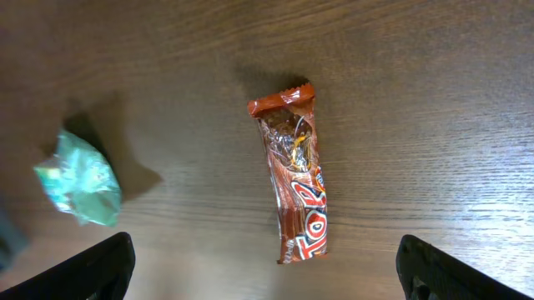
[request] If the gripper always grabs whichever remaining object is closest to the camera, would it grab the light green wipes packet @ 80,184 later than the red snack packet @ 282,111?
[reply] yes
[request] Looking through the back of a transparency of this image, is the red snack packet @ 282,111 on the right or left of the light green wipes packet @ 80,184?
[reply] left
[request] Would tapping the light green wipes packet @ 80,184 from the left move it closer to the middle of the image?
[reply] yes
